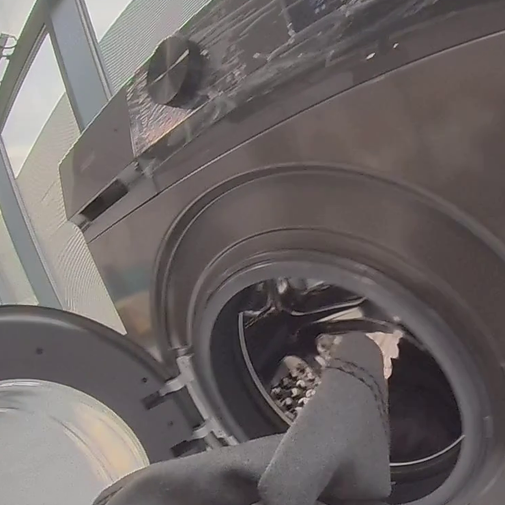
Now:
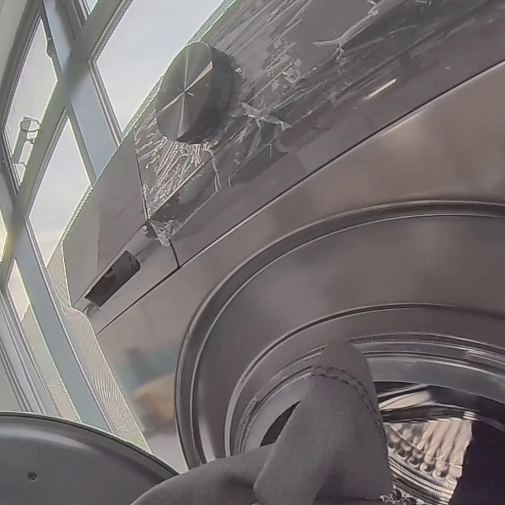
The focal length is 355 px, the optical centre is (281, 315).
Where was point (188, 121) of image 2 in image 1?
[171, 93]
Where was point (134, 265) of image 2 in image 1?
[122, 190]
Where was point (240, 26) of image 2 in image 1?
[209, 27]
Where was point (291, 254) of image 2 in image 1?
[235, 190]
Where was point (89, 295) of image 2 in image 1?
[83, 212]
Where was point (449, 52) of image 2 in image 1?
[336, 71]
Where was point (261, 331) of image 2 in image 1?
[214, 241]
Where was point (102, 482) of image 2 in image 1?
[93, 356]
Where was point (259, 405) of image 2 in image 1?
[212, 295]
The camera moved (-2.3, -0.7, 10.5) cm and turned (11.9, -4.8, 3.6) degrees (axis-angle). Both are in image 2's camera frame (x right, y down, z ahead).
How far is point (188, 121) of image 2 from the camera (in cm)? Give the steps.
In image 1: (171, 93)
Lens distortion: too large to triangulate
Depth by eye: about 18.5 cm
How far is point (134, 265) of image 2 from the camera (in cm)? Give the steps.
In image 1: (122, 190)
Lens distortion: too large to triangulate
Depth by eye: about 28.0 cm
